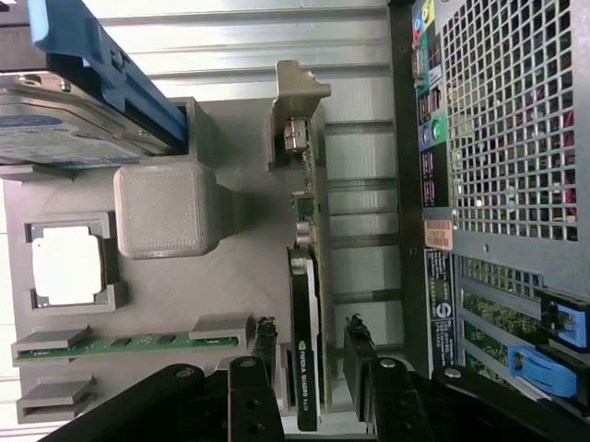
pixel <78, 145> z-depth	17.4 centimetres
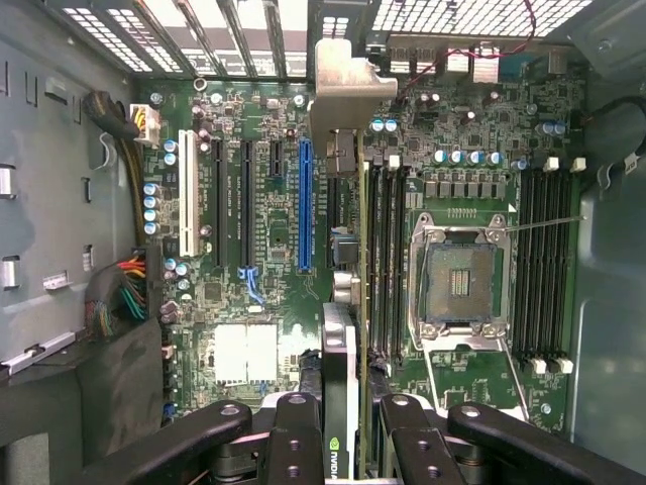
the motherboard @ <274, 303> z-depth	29.2 centimetres
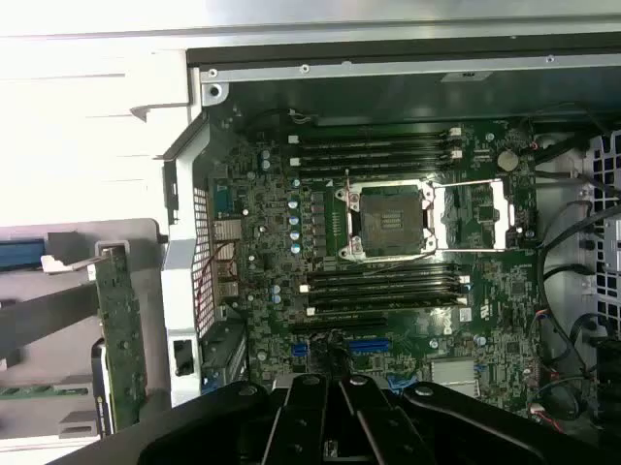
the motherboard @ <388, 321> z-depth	36.5 centimetres
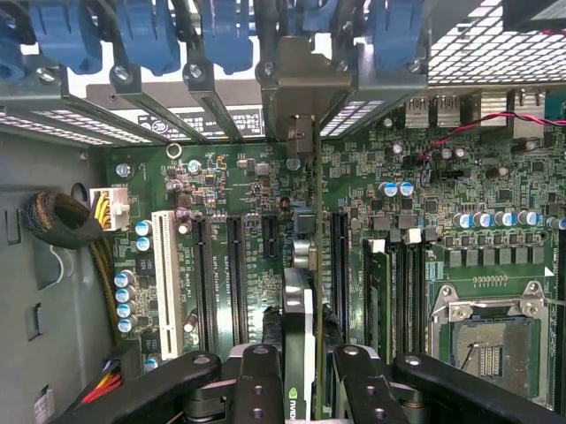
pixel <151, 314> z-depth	21.1 centimetres
